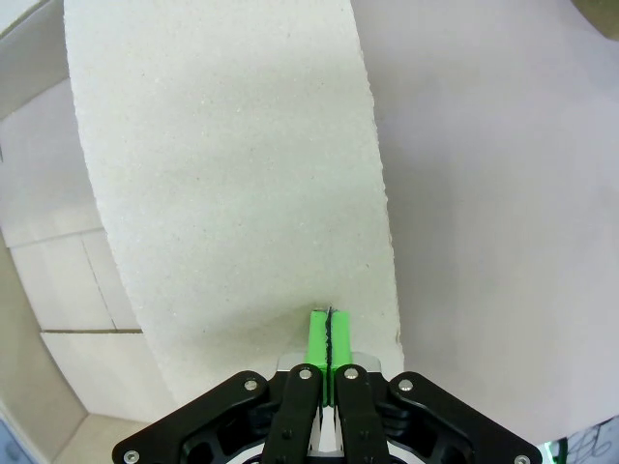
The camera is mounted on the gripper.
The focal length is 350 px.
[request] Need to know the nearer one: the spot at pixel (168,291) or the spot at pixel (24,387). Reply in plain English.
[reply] The nearer to the camera, of the spot at pixel (168,291) and the spot at pixel (24,387), is the spot at pixel (168,291).
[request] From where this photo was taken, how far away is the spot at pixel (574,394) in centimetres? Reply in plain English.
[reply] Judging by eye, the spot at pixel (574,394) is 25.4 cm from the camera.
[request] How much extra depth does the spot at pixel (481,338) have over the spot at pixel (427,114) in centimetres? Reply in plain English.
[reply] From the camera, the spot at pixel (481,338) is more distant than the spot at pixel (427,114) by 4.6 cm.
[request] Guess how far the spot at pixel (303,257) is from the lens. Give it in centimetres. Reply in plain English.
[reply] Measured from the camera, the spot at pixel (303,257) is 13.1 cm away.
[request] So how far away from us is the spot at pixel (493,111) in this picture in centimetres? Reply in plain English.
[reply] Relative to the camera, the spot at pixel (493,111) sits at a depth of 18.9 cm.
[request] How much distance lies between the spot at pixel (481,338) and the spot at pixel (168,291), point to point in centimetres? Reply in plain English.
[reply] The real-world distance between the spot at pixel (481,338) and the spot at pixel (168,291) is approximately 22.5 cm.
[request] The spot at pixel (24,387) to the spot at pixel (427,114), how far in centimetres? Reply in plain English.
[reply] Between the spot at pixel (24,387) and the spot at pixel (427,114), the distance is 43.7 cm.
